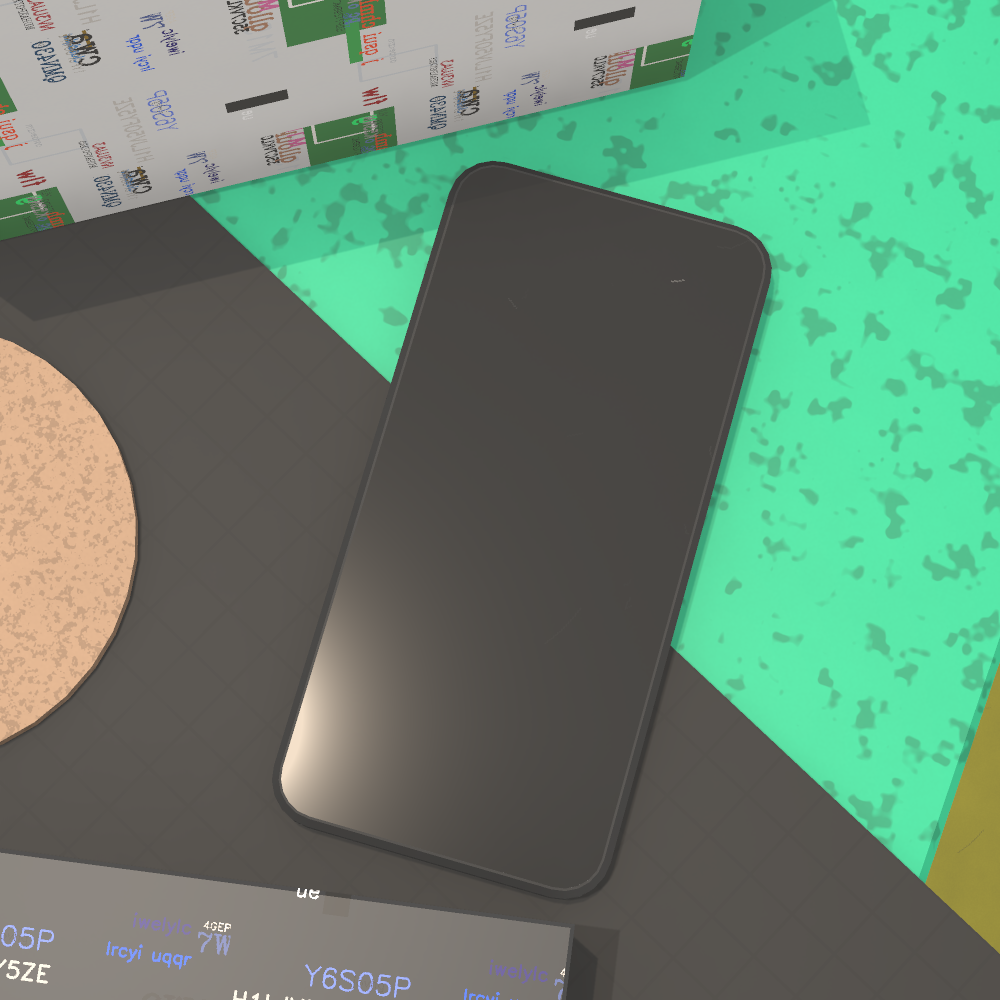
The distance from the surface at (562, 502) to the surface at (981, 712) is 0.100 m.
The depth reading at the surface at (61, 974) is 0.454 m.
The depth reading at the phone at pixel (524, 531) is 0.506 m.
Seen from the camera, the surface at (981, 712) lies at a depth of 0.512 m.
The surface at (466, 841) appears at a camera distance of 0.492 m.
